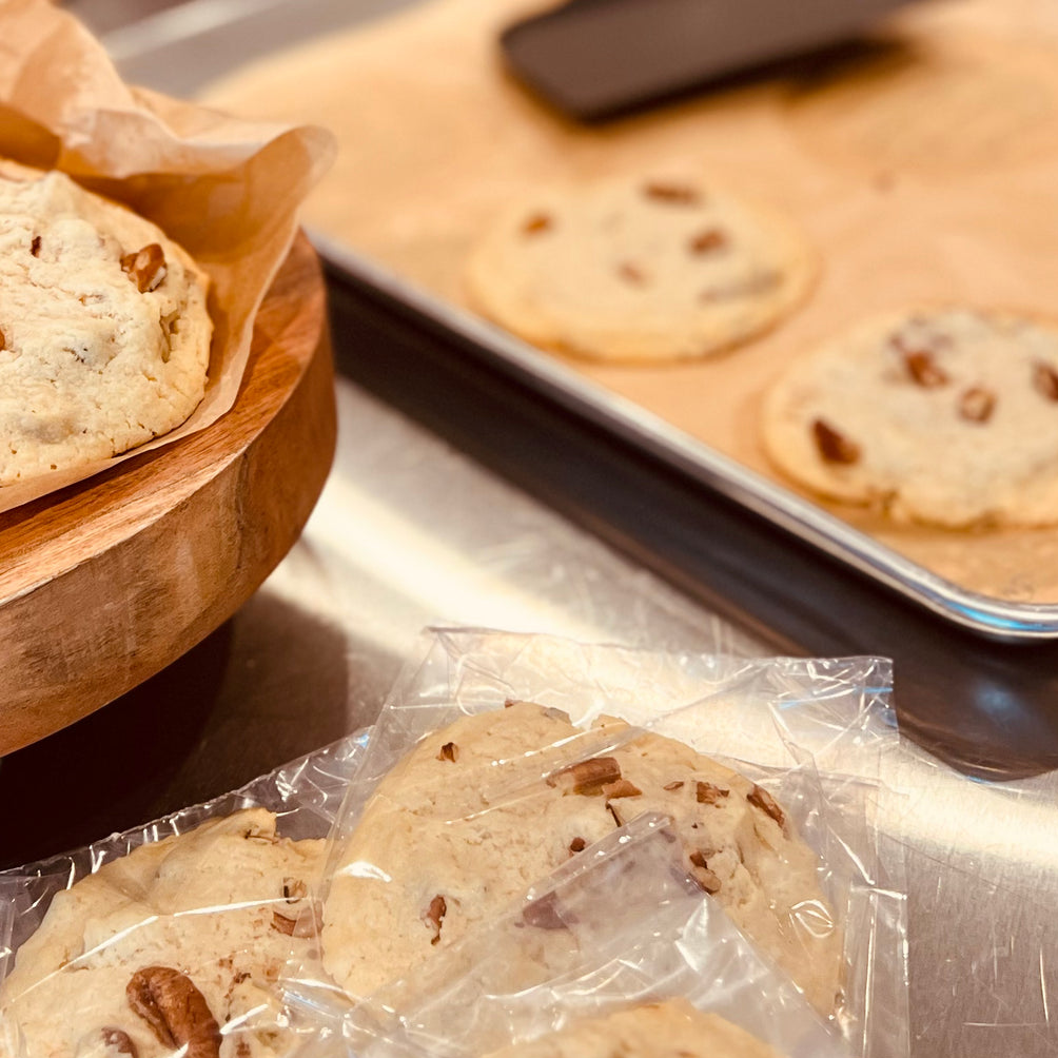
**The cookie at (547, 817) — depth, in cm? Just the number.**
38.1

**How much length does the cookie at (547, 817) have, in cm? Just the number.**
8.4

